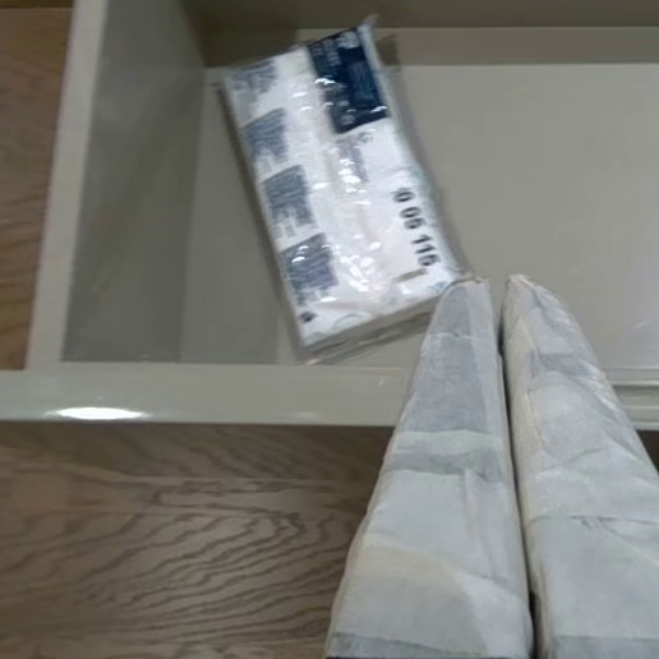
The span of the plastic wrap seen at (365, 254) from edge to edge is 0.098 metres.
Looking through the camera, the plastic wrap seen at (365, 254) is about 0.487 metres away.
